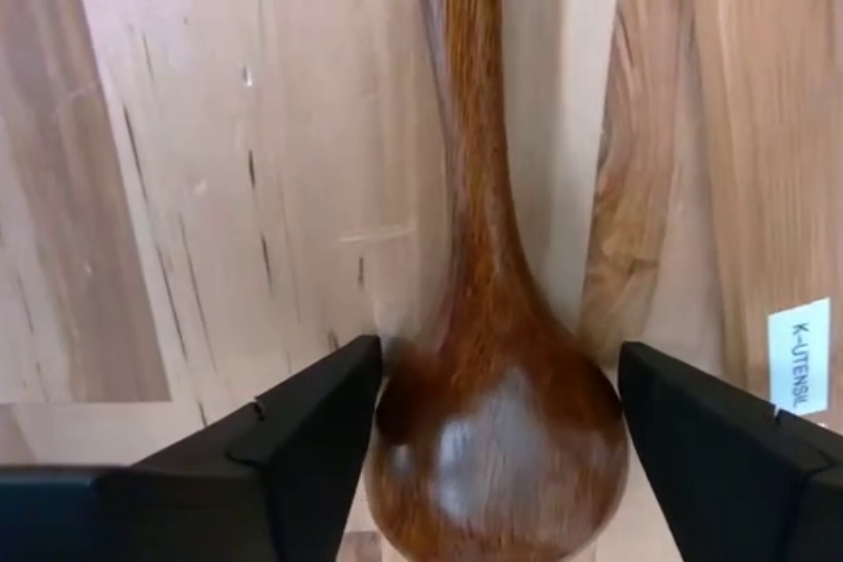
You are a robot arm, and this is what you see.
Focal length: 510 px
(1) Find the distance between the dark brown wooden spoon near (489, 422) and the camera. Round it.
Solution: That's 3in.
